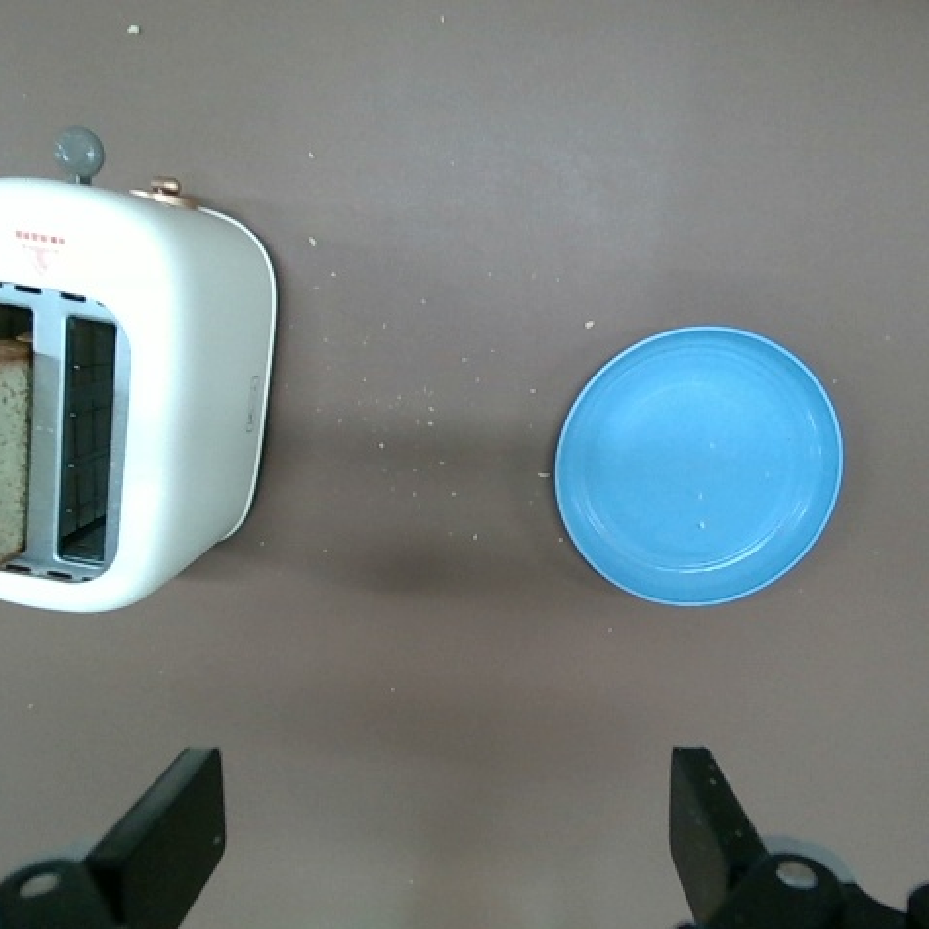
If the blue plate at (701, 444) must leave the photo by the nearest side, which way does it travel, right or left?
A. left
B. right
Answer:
B.
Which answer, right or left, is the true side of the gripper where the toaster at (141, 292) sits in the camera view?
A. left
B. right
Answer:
A.
